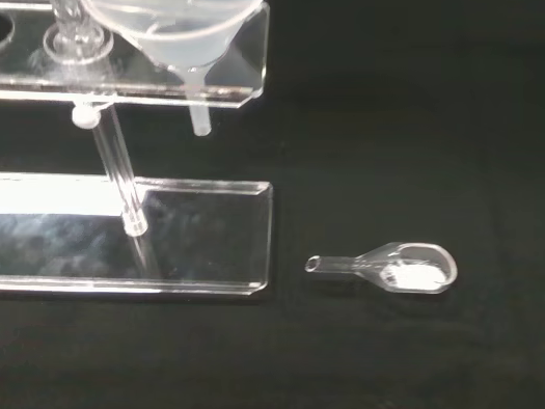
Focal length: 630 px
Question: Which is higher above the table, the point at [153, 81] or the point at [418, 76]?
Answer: point at [153, 81]

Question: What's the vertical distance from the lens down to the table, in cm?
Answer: 40.3

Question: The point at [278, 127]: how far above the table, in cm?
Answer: 0.0

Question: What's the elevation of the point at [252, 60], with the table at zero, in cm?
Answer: 18.5

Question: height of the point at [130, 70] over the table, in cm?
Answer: 18.1

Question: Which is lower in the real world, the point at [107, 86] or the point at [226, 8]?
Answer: point at [107, 86]

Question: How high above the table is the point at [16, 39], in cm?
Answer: 18.3

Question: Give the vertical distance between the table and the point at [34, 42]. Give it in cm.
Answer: 18.3

